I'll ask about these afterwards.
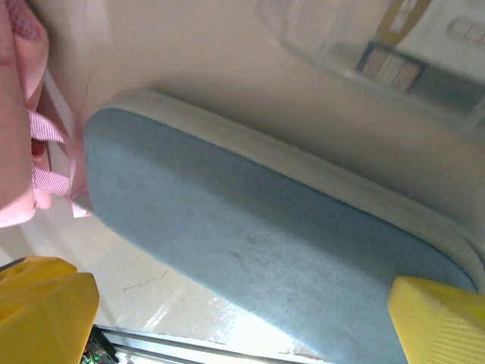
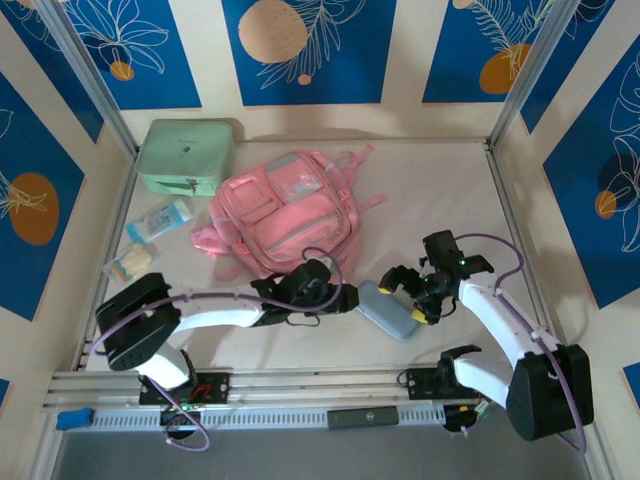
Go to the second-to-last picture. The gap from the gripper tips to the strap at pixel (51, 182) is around 7 inches.
